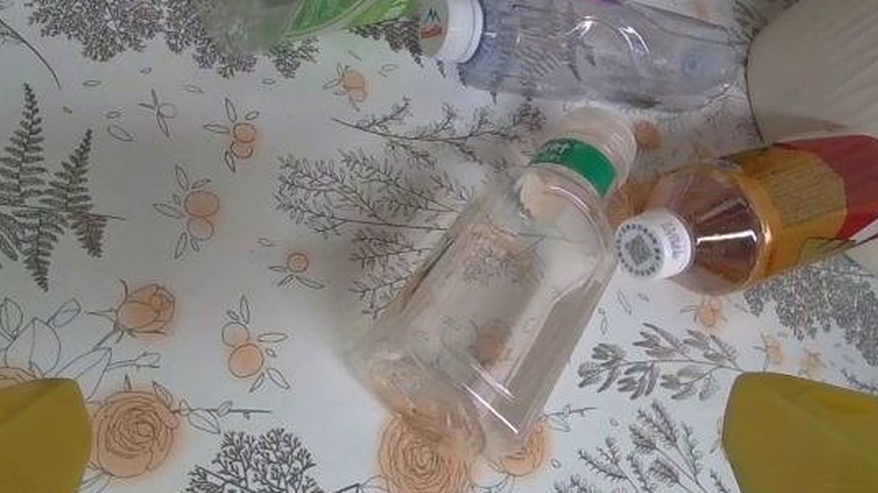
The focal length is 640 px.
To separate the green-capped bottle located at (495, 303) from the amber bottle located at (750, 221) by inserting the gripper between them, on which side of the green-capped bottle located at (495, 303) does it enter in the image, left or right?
Right.
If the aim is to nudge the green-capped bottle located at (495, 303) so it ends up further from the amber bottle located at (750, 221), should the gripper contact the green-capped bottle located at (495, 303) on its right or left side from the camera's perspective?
Right.
